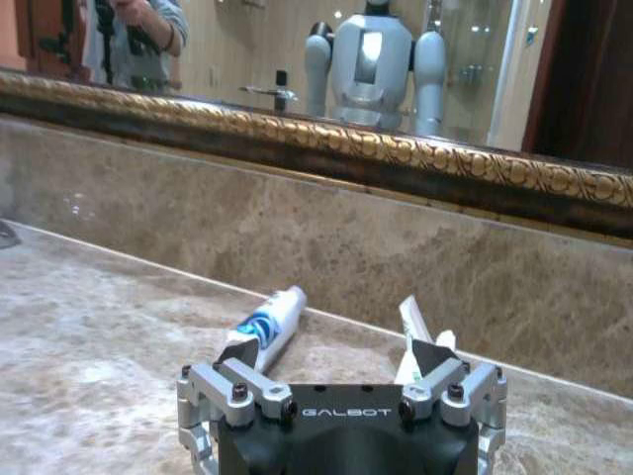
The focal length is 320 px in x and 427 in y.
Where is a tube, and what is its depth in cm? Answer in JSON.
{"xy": [265, 330], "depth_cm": 28.6}
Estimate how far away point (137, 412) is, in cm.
24.2
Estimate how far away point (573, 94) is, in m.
1.018
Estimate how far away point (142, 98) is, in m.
0.421
